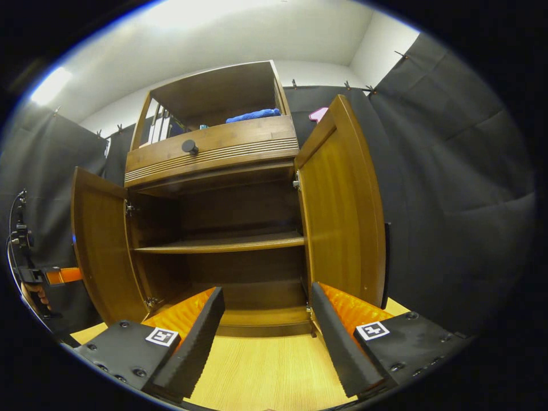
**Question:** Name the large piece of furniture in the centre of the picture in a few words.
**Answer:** A wooden cabinet

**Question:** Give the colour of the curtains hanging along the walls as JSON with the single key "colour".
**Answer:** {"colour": "black"}

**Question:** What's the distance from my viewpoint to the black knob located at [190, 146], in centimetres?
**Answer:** approximately 43.0 centimeters

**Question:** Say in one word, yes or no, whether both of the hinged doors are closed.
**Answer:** No

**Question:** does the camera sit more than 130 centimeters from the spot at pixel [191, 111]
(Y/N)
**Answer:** N

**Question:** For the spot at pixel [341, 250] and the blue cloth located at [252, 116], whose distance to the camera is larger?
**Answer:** the blue cloth located at [252, 116]

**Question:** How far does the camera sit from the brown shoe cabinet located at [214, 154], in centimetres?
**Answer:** approximately 47.0 centimeters

